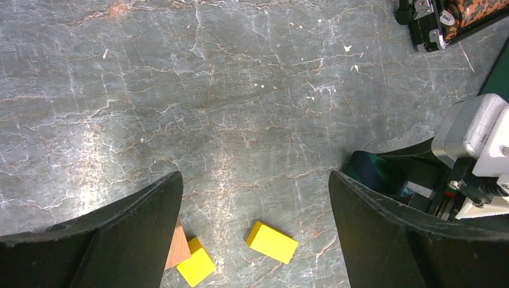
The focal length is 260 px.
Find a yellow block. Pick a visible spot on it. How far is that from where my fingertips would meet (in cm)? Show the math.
Where the fingertips would meet: at (255, 177), depth ~ 14.9 cm
Yellow block: at (268, 240), depth ~ 25.6 cm
Ahead = object depth - fingertip depth = 25.6 - 14.9 = 10.7 cm
Right of the fingertips ~ 1.1 cm
Down from the fingertips ~ 7.6 cm
Total distance = sqrt(ahead**2 + right**2 + down**2) = sqrt(10.7**2 + 1.1**2 + 7.6**2) = 13.2 cm
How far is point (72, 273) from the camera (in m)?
0.061
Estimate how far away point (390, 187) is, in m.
0.267
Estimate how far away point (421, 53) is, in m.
0.348
